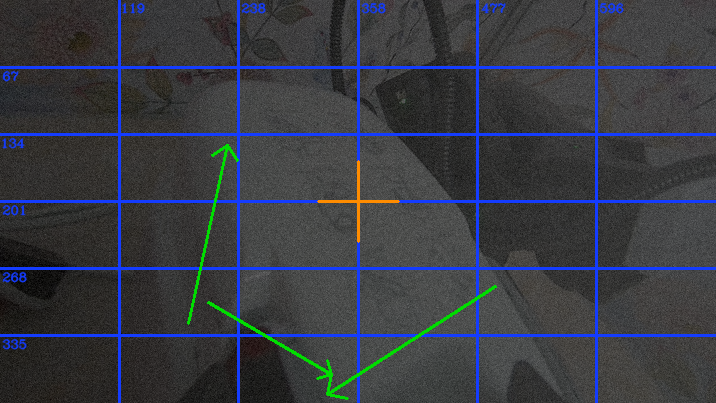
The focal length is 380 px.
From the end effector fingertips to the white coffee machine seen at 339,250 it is 33 mm.
